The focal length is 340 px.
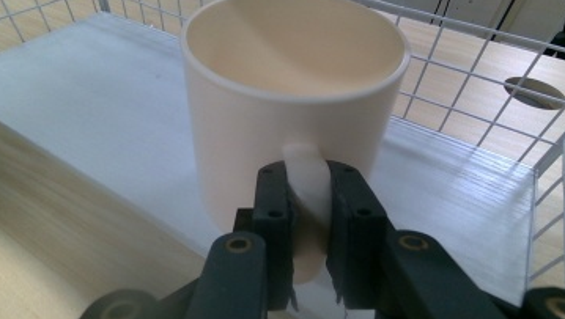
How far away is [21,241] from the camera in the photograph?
175mm

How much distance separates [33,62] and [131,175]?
6.52 inches

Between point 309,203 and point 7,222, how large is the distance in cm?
18.8

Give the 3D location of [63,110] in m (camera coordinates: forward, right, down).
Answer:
(0.231, -0.150, -0.033)

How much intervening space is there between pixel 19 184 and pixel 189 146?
0.343 feet

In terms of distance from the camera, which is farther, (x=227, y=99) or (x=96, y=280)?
(x=96, y=280)

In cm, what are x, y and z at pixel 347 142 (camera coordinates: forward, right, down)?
(10.3, 1.9, -0.5)

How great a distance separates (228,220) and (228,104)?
0.072 m

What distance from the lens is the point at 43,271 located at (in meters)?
0.165

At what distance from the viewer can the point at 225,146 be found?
0.354ft

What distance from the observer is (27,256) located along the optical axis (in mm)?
169

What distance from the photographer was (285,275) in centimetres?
7.6

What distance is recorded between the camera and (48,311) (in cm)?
15.1

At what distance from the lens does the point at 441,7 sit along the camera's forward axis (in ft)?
4.377

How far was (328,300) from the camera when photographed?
0.481 ft

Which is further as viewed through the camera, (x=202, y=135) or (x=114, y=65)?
(x=114, y=65)

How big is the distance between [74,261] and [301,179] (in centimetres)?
14.6

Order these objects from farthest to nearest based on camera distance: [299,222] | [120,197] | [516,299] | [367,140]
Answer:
1. [120,197]
2. [516,299]
3. [367,140]
4. [299,222]

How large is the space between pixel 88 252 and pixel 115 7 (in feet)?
1.036

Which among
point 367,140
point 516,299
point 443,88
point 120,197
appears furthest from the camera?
point 443,88

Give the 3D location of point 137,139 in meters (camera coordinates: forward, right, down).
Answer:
(0.214, -0.091, -0.013)

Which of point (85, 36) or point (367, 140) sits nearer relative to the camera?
point (367, 140)

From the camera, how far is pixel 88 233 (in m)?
0.181
